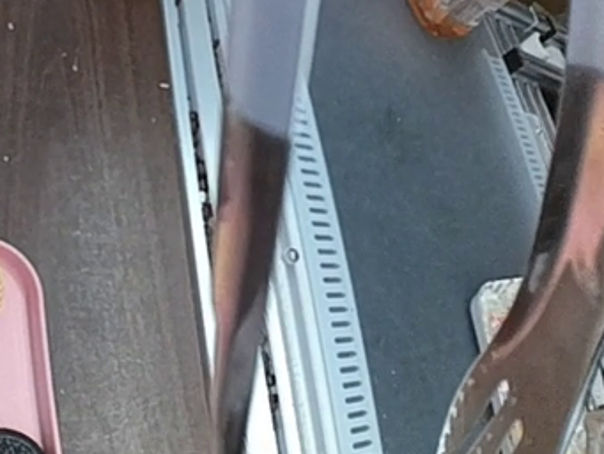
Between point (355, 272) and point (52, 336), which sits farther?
point (355, 272)

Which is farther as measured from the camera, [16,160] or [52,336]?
[16,160]

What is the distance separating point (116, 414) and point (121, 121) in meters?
0.192

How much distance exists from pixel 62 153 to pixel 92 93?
0.176ft

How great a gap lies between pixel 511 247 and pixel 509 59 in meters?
0.306

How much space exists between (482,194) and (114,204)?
0.392m

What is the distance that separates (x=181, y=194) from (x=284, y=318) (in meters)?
0.109

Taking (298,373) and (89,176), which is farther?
(298,373)

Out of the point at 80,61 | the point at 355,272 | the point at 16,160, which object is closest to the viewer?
the point at 16,160

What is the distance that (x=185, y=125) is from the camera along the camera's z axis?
41.5cm

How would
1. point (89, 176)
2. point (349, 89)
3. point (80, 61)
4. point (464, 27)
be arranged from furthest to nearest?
point (464, 27), point (349, 89), point (80, 61), point (89, 176)

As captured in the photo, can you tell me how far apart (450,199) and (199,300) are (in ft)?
0.961

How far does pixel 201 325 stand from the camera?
367 mm

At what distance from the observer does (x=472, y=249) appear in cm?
55.7

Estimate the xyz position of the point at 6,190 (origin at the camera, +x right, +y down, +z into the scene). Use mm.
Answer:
(-173, -19, 320)

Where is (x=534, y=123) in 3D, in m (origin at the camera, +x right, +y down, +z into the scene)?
(0.310, -0.131, 0.746)

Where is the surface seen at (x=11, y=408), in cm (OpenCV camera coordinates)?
(-14.9, 9.9, 27.8)

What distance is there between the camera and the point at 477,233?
57.2 centimetres

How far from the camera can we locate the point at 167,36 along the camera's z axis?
0.436 metres

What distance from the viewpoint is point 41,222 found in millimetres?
327

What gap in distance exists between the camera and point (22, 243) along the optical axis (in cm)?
31.5

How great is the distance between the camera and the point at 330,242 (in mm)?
453

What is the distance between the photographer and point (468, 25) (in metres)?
0.649
